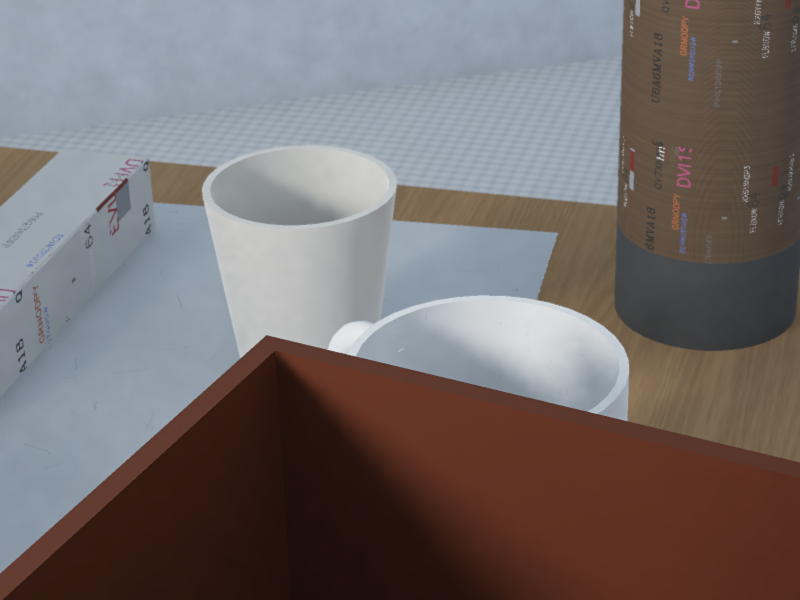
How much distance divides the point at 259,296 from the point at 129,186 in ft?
0.515

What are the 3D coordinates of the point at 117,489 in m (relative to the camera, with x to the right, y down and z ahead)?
(-0.072, 0.049, 0.504)

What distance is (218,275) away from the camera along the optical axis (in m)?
0.862

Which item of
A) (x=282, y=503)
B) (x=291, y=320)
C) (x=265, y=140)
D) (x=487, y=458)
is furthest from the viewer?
(x=265, y=140)

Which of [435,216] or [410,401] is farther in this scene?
[435,216]

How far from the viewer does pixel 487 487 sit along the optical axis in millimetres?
551

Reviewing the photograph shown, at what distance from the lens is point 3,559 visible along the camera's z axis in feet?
2.236

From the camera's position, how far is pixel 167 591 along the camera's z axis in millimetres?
536

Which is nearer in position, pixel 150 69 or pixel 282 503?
pixel 282 503

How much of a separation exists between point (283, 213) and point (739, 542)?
12.39 inches

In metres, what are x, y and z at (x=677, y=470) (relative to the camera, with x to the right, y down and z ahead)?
(0.073, 0.045, 0.518)

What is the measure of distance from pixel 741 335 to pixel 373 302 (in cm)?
15.4

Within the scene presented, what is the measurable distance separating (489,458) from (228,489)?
75mm

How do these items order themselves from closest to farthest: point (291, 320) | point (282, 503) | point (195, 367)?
1. point (282, 503)
2. point (291, 320)
3. point (195, 367)

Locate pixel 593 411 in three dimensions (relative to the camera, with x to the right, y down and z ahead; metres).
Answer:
(0.058, 0.034, 0.594)

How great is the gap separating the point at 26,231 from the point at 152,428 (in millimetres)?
122

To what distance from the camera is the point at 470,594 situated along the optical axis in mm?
572

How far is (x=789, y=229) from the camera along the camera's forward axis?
0.783 metres

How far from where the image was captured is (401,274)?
0.859 metres

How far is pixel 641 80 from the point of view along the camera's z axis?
75.9 cm

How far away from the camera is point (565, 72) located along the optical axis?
11.136ft

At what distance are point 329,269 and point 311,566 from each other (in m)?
0.161

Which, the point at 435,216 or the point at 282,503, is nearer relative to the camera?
the point at 282,503
